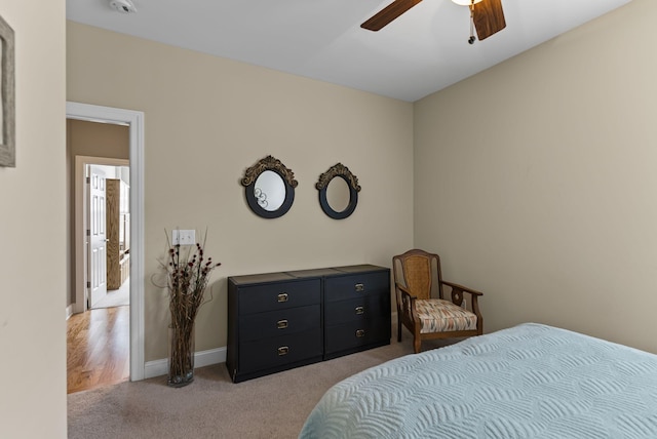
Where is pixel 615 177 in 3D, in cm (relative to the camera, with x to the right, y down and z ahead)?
(197, -29, 228)

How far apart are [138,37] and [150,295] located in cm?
204

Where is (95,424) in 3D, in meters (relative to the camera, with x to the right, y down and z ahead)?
(-1.44, 1.27, 2.05)

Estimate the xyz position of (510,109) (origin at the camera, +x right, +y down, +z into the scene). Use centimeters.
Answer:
(161, -97, 293)

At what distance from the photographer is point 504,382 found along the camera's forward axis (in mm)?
1304

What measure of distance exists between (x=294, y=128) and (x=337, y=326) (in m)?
1.94

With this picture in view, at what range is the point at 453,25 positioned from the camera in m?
2.41

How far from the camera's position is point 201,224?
2844mm

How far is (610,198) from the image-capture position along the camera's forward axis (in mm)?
2299

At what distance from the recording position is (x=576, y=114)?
97.8 inches

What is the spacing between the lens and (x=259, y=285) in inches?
106

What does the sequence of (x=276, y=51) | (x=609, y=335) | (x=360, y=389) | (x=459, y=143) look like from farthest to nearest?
(x=459, y=143)
(x=276, y=51)
(x=609, y=335)
(x=360, y=389)

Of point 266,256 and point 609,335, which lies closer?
point 609,335

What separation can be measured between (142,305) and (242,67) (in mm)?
2214

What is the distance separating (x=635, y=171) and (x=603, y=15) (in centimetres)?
112

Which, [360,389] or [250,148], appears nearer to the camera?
[360,389]

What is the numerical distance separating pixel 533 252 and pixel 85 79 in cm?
374

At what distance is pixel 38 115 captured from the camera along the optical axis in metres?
0.87

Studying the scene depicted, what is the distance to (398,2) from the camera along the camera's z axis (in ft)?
5.60

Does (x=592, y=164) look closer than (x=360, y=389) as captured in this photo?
No

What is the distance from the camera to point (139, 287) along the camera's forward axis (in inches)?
103

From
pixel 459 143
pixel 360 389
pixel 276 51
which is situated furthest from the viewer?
pixel 459 143

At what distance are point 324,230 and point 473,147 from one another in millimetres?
1697
